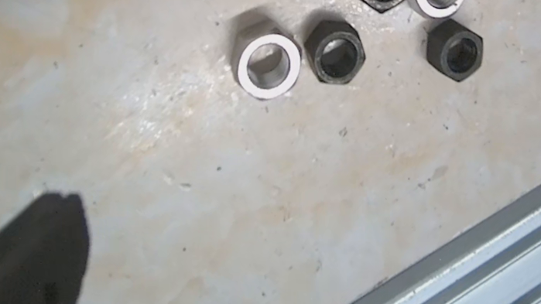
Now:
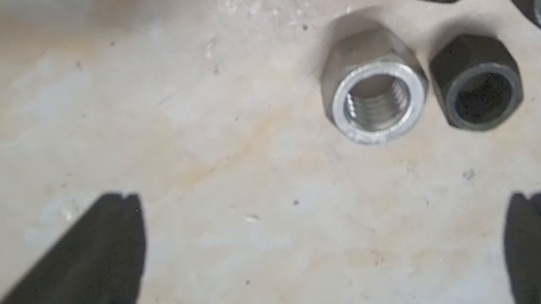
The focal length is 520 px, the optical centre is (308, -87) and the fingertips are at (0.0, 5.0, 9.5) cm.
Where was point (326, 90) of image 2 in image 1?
[234, 69]
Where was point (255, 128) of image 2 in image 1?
[185, 106]
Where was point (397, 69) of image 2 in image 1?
[279, 40]
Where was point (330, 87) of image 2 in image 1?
[236, 66]
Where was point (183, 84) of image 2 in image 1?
[132, 73]
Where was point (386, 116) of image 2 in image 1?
[277, 84]
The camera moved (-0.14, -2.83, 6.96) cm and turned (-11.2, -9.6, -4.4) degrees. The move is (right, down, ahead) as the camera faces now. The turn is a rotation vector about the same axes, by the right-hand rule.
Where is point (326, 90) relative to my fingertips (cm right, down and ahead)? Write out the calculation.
In image 1: (234, 69)
Lens distortion: small
Corrected for the turn = (234, 69) rotated by (11.2, 9.6, 4.4) degrees = (316, -41)
Disparity in y = -41 − 90 = -131 px
Pixels from centre = -41 − (-87) = 46 px
Depth = (focal length × move down − pixels from centre × move ahead) ÷ disparity = (520 × (-2.83) − 46 × 6.96) ÷ (-131) = (-1471.6 − 320.16) ÷ (-131) = -1791.76 ÷ (-131) = 13.7 cm
Right of the camera ≈ 0.5 cm
Down from the camera ≈ 4.4 cm
Offset = (right, down, depth) − fingertips = (0.5, 4.4, 13.7) − (0.0, 5.0, 9.5) = (0.5, -0.6, 4.2) cm
Would closing now pinch that exact spot? no
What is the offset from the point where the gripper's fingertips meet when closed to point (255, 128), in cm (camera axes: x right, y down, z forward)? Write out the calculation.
In image 1: (185, 106)
Lens distortion: small
Corrected for the turn = (185, 106) rotated by (11.2, 9.6, 4.4) degrees = (269, -13)
Disparity in y = -13 − 128 = -141 px
Pixels from centre = -13 − (-87) = 74 px
Depth = (focal length × move down − pixels from centre × move ahead) ÷ disparity = (520 × (-2.83) − 74 × 6.96) ÷ (-141) = (-1471.6 − 515.04) ÷ (-141) = -1986.64 ÷ (-141) = 14.1 cm
Right of the camera ≈ -1.4 cm
Down from the camera ≈ 5.4 cm
Offset = (right, down, depth) − fingertips = (-1.4, 5.4, 14.1) − (0.0, 5.0, 9.5) = (-1.4, 0.4, 4.6) cm
Would closing now pinch that exact spot? no
